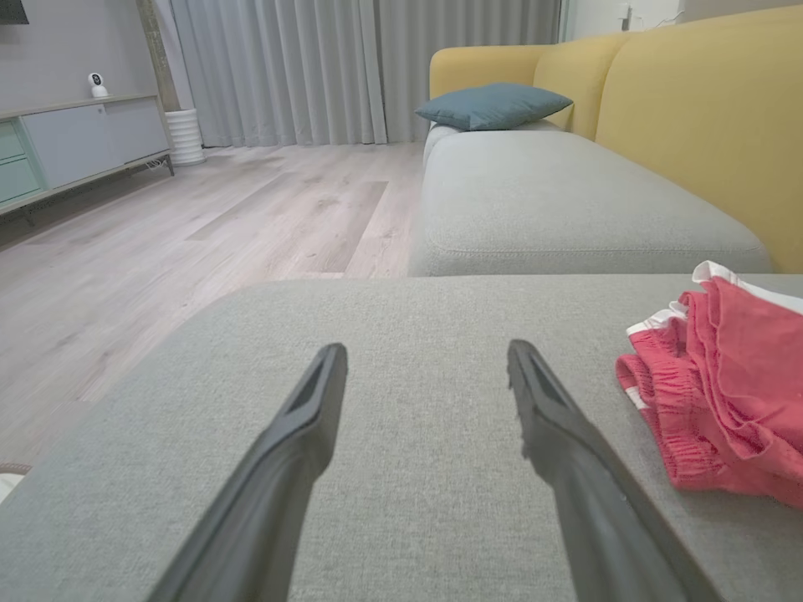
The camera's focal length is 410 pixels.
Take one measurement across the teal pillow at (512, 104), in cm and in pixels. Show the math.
Physical span ≈ 65.8 cm
Endpoints: (416, 111), (572, 101)
Span in the image = √((572 - 416)² + (111 - 101)²) = 156 px
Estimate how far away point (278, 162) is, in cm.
291.1
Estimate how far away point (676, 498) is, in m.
0.207
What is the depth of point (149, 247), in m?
1.578
